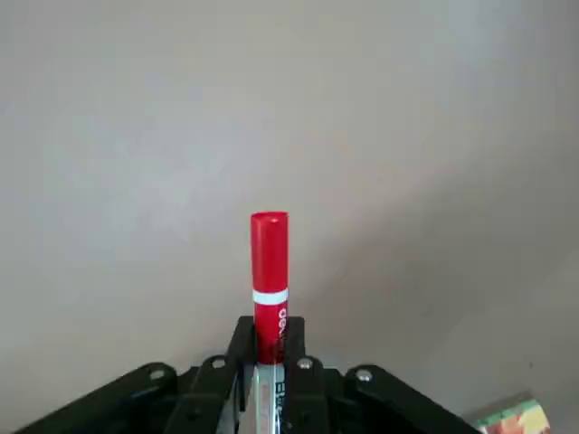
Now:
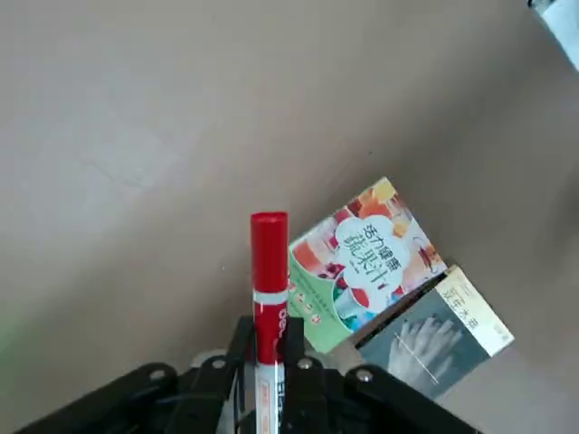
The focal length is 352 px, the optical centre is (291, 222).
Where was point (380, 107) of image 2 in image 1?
[547, 320]
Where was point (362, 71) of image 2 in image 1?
[536, 278]
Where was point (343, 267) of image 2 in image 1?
out of view
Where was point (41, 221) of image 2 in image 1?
[131, 359]
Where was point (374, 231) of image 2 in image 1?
out of view
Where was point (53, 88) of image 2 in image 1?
[189, 223]
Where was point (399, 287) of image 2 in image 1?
out of view
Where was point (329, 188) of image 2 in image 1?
[466, 397]
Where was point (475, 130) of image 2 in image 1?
out of view
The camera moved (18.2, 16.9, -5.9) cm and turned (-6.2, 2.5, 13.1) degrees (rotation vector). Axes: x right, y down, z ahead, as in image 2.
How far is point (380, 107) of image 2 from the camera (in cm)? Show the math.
Same point in image 1: (547, 320)
Lens distortion: small
Without the rotation = (547, 320) rotated by (6.2, -2.5, -13.1) degrees = (531, 222)
Disparity in x = 531 - 380 = 151 px
Pixels from centre = 531 - 291 = 240 px
Depth = (focal length · move right - pixels from centre · move ahead) / disparity = (352 · 18.2 - 240 · (-5.9)) / 151 = (6406.4 - (-1416)) / 151 = 7822.4 / 151 = 51.8 cm
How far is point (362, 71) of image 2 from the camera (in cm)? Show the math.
Same point in image 1: (536, 278)
Lens distortion: small
Without the rotation = (536, 278) rotated by (6.2, -2.5, -13.1) degrees = (515, 185)
Disparity in x = 515 - 362 = 153 px
Pixels from centre = 515 - 291 = 224 px
Depth = (focal length · move right - pixels from centre · move ahead) / disparity = (352 · 18.2 - 224 · (-5.9)) / 153 = (6406.4 - (-1321.6)) / 153 = 7728 / 153 = 50.5 cm
